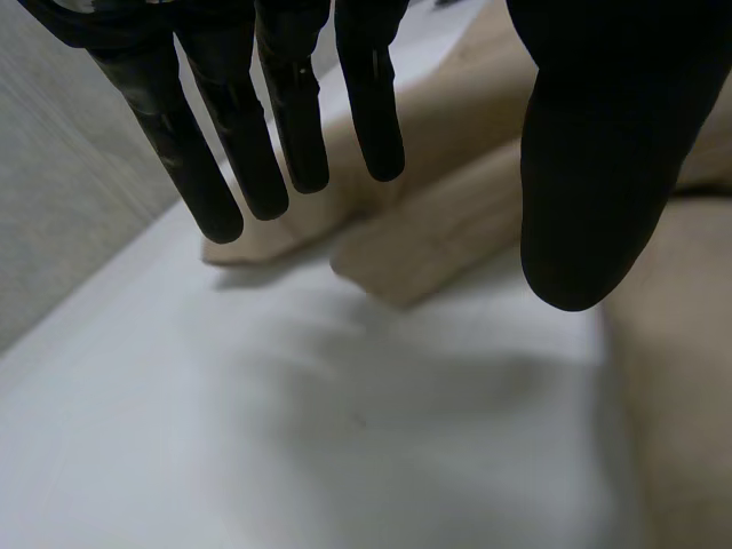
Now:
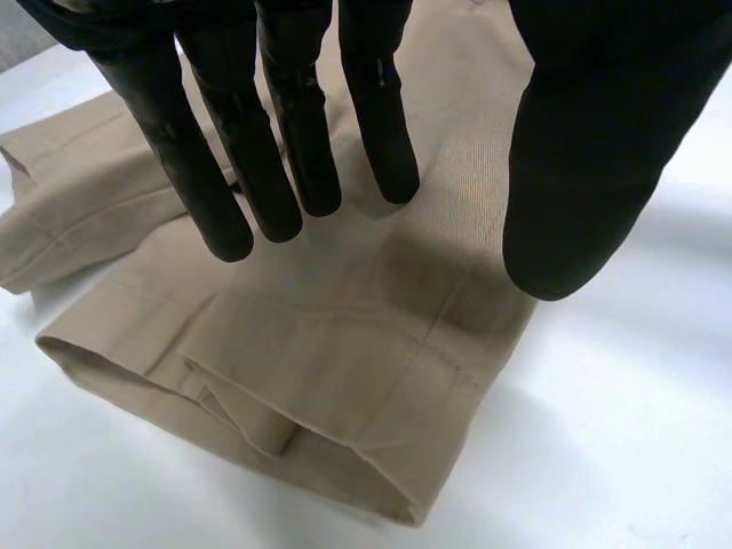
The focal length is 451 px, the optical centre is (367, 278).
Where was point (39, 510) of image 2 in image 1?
out of view
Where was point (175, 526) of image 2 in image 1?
out of view
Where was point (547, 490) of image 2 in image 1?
out of view
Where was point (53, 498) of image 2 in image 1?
out of view
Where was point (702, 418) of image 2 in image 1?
out of view
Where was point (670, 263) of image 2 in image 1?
out of view
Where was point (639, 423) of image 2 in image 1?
out of view
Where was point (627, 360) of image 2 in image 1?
out of view
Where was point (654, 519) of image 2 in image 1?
out of view
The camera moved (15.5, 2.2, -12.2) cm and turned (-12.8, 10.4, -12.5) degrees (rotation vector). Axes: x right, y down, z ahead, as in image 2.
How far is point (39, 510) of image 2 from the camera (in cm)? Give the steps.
Same point in image 1: out of view, so can't triangulate
Estimated depth: about 19.1 cm
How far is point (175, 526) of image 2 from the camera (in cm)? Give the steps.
Same point in image 1: out of view, so can't triangulate
Estimated depth: about 17.8 cm
